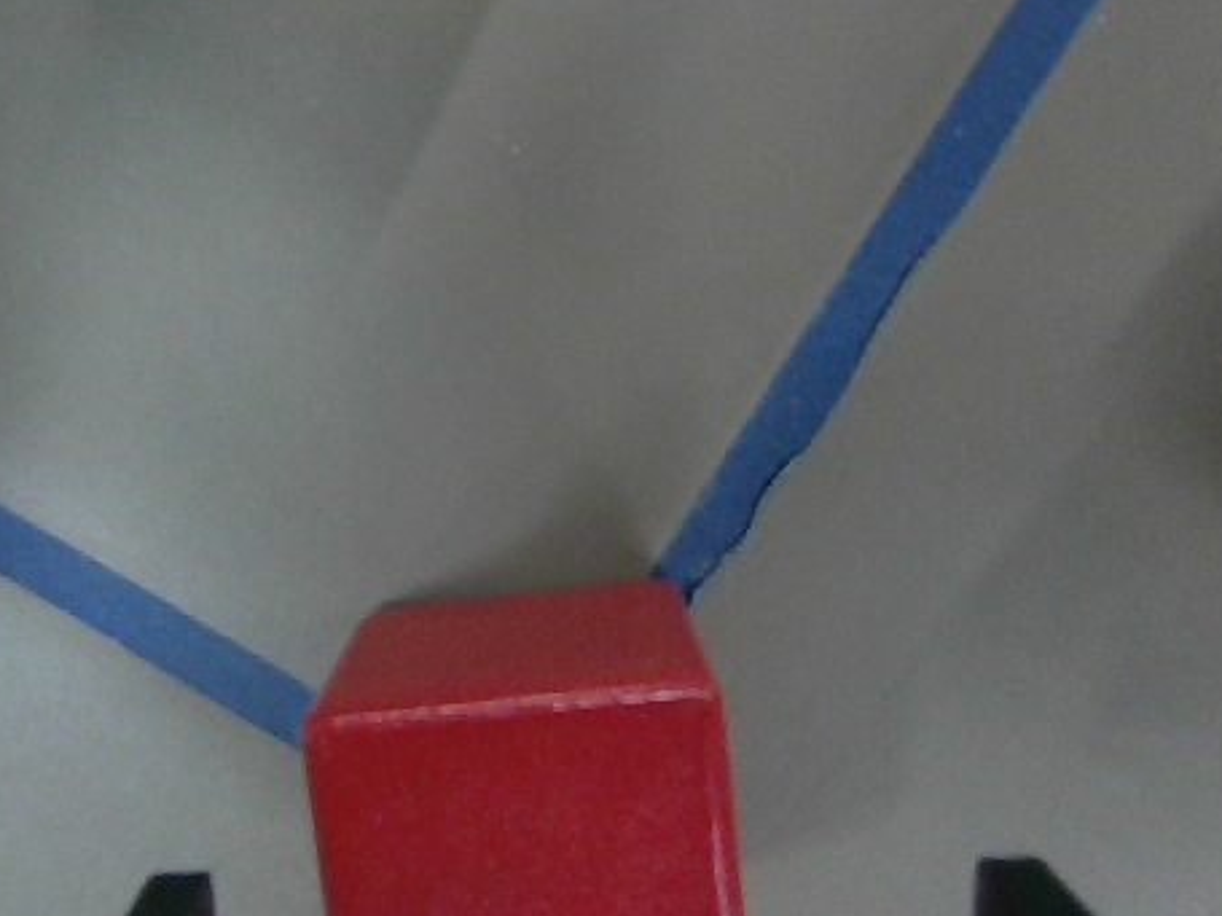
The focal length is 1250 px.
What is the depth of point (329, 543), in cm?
19.2
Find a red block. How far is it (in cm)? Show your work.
Location: (522, 791)
Opposite edges: (320, 863), (731, 821)
Span in the image = √((731 − 320)² + (863 − 821)²) = 413 px
Physical span ≈ 4.8 cm
Depth = focal length × physical span / span in the image = 1250 × 4.8 / 413 = 14.5 cm
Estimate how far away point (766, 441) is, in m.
0.19
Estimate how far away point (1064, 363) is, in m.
0.18
